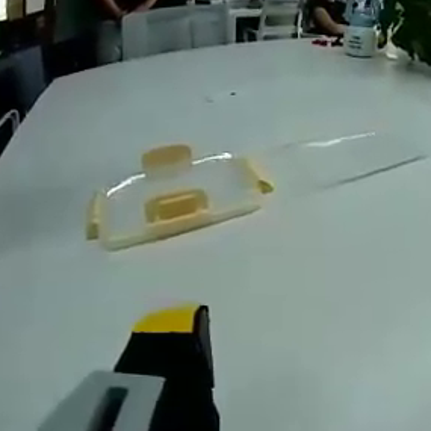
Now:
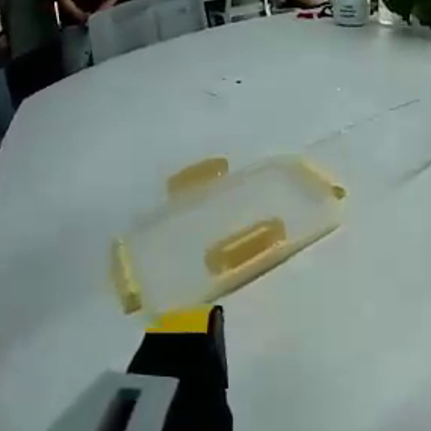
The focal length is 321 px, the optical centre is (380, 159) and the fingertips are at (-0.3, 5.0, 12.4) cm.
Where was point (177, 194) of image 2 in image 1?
[148, 166]
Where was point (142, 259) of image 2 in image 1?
[110, 205]
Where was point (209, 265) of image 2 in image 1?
[147, 214]
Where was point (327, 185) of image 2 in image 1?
[256, 178]
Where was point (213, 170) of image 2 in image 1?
[179, 154]
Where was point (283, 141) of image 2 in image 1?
[245, 143]
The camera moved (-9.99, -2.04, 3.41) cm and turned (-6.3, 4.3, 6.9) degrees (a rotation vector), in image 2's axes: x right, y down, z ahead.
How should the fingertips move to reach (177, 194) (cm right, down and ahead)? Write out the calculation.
In image 1: (148, 166)
Lens distortion: too large to triangulate
Depth by eye ~ 23.3 cm
Right of the camera ~ -17.3 cm
Down from the camera ~ 3.0 cm
From the fingertips = (right, down, depth) - fingertips = (-17.3, 3.0, 23.3) - (-0.3, 5.0, 12.4) = (-17.0, -2.0, 10.9) cm
Between the fingers? no
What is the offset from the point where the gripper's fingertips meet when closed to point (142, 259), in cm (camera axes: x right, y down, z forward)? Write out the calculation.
In image 1: (110, 205)
Lens distortion: too large to triangulate
Depth by eye ~ 19.2 cm
Right of the camera ~ -18.7 cm
Down from the camera ~ 7.9 cm
From the fingertips = (right, down, depth) - fingertips = (-18.7, 7.9, 19.2) - (-0.3, 5.0, 12.4) = (-18.4, 2.9, 6.8) cm
Between the fingers? no
